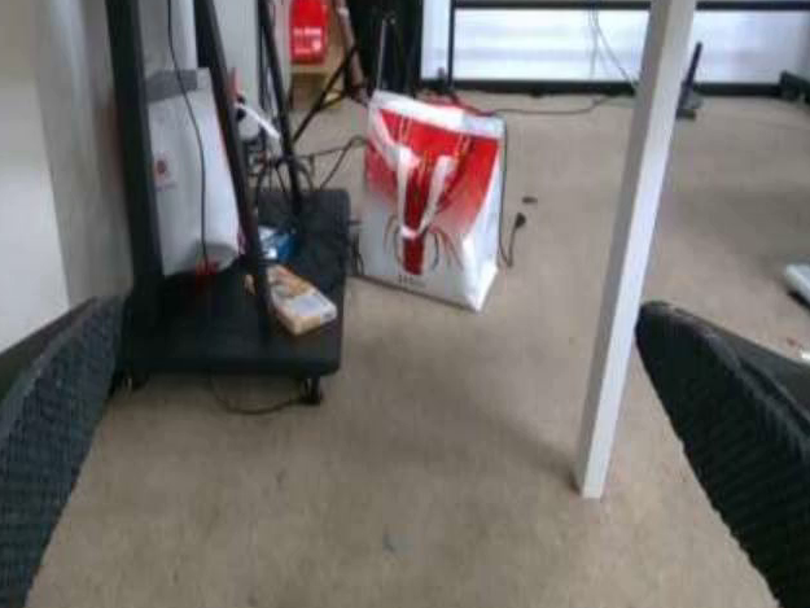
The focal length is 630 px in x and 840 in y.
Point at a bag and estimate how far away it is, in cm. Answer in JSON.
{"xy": [430, 235], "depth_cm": 129.9}
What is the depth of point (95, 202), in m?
1.054
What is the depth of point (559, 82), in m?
2.792
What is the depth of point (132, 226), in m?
1.052
